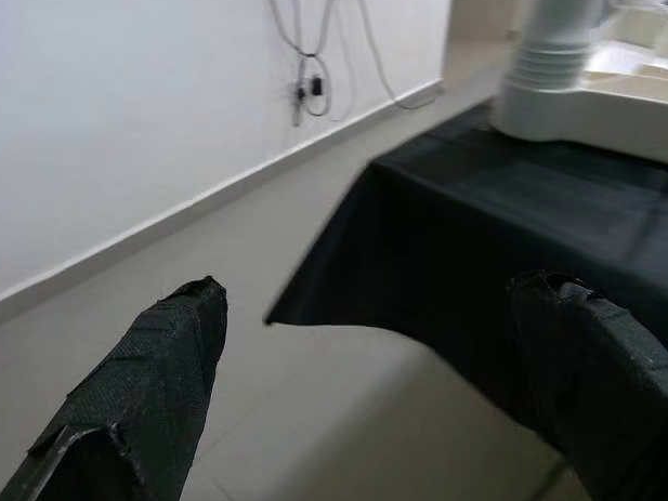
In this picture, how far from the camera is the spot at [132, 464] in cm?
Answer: 6.2 cm
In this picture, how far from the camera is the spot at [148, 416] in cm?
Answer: 6.5 cm
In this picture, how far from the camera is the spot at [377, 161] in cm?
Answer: 33.4 cm
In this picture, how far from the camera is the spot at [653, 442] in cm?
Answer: 6.3 cm
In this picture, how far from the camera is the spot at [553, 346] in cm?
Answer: 8.4 cm
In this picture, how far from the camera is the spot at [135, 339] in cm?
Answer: 7.3 cm
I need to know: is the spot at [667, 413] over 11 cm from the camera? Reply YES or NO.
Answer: NO
